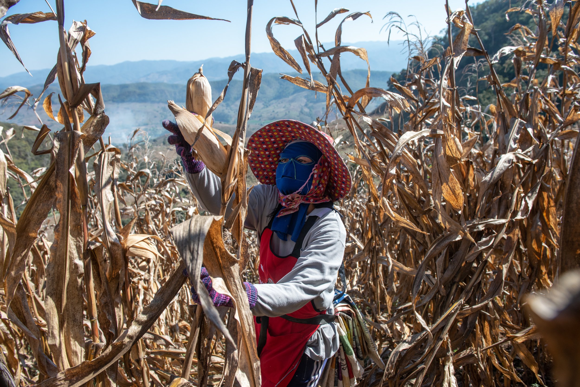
Work out whether the polka dot sun hat at (276, 143) or the point at (64, 196) is the more distant one.
the polka dot sun hat at (276, 143)
How distant is the blue face mask at (296, 167) from the polka dot sun hat at (276, 143), in mm?
184mm
Who is nearer to the camera, the point at (54, 318) or the blue face mask at (296, 167)?
the point at (54, 318)
Between the point at (233, 171) and the point at (539, 281), which is nearer the lens?
the point at (233, 171)
How far apart are the point at (64, 196) and the point at (233, 171) in real space, point to point, in mm?
321mm
